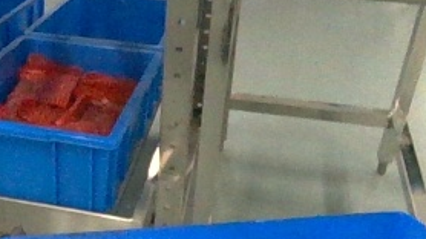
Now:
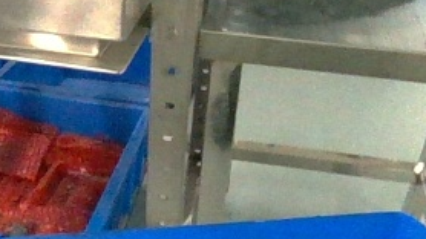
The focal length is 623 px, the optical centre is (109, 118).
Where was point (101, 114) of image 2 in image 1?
[119, 57]
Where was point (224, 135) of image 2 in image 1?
[224, 55]
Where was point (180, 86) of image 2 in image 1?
[189, 6]
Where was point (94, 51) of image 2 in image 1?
out of view
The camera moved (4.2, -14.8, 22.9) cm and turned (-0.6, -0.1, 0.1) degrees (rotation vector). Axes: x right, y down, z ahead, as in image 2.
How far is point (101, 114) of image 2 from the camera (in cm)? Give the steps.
Same point in image 1: (119, 57)
Lens distortion: small
Without the rotation = (119, 57) rotated by (0.6, 0.1, -0.1) degrees = (120, 50)
Parallax in y = 50 - 114 = -64 px
Pixels from centre = 50 - 118 = -68 px
Depth = (focal length * move down - pixels from centre * move ahead) / parallax = (623 * (-14.8) - (-68) * 22.9) / (-64) = (-9220.4 - (-1557.2)) / (-64) = -7663.2 / (-64) = 119.7 cm
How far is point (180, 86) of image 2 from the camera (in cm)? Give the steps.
Same point in image 1: (189, 6)
Lens distortion: small
Without the rotation = (189, 6) rotated by (0.6, 0.1, -0.1) degrees = (190, -1)
Parallax in y = -1 - 86 = -87 px
Pixels from centre = -1 - 118 = -119 px
Depth = (focal length * move down - pixels from centre * move ahead) / parallax = (623 * (-14.8) - (-119) * 22.9) / (-87) = (-9220.4 - (-2725.1)) / (-87) = -6495.3 / (-87) = 74.7 cm
